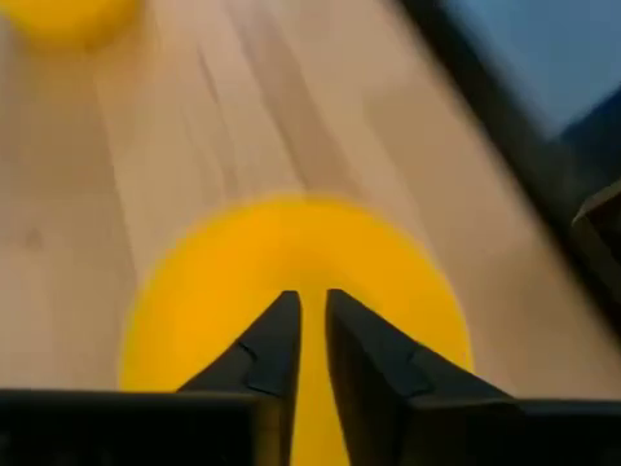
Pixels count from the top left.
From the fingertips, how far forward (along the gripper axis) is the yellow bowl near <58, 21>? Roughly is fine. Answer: 19 cm
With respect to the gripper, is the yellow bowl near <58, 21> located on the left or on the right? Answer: left
